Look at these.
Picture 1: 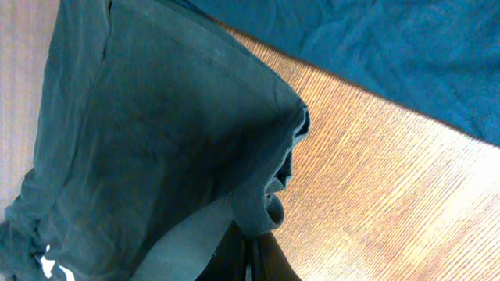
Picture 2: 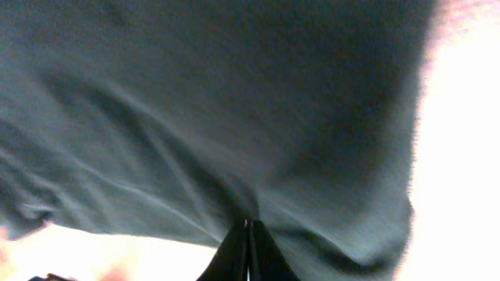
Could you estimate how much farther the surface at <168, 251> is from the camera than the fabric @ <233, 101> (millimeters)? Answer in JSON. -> {"result_mm": 130}
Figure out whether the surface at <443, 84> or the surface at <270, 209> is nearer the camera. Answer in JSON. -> {"result": "surface at <443, 84>"}
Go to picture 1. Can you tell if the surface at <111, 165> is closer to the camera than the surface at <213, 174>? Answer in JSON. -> {"result": false}
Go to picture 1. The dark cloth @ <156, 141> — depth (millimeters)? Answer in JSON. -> {"result_mm": 289}
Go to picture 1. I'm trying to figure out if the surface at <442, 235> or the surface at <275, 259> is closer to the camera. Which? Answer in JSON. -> {"result": "surface at <275, 259>"}
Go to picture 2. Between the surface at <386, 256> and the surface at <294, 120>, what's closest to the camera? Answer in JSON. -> {"result": "surface at <294, 120>"}
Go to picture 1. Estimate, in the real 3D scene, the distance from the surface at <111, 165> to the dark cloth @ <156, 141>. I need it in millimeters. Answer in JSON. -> {"result_mm": 90}
